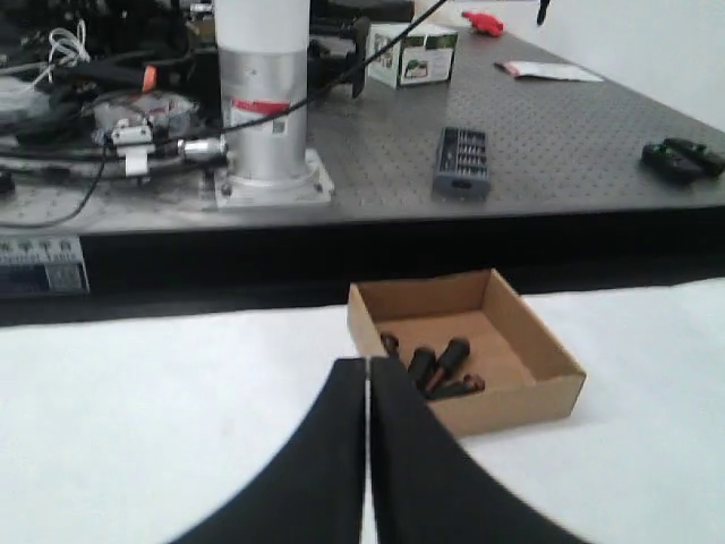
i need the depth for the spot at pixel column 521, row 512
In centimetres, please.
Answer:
About 6.5 centimeters
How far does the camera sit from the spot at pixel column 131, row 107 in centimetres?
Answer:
About 65.5 centimeters
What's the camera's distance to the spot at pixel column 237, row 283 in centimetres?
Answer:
About 58.7 centimeters
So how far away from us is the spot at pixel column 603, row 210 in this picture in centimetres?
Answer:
About 66.4 centimeters
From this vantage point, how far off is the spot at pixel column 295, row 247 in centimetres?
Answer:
About 59.1 centimeters
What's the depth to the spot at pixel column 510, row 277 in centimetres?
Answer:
About 63.7 centimeters
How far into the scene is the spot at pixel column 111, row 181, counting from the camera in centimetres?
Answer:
About 62.4 centimeters
